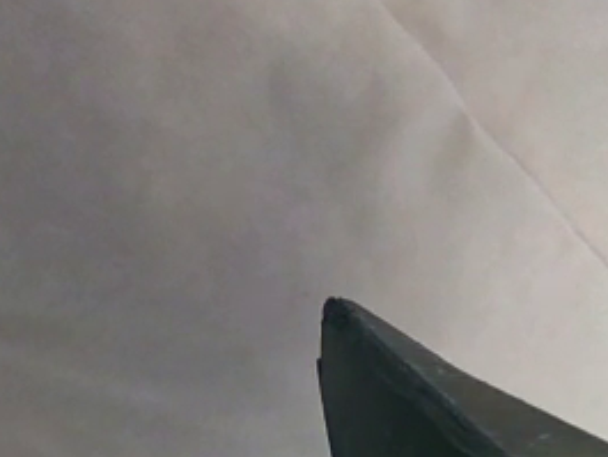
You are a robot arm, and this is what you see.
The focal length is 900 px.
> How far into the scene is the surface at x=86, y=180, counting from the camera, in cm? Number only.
14.7
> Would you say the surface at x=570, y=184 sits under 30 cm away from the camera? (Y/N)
Y
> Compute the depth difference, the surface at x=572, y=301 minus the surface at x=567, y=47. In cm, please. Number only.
2.7
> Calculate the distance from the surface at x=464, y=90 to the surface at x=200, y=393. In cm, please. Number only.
7.4
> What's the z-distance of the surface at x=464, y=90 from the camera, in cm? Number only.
16.8
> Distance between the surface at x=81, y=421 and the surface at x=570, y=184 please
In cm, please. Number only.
10.5
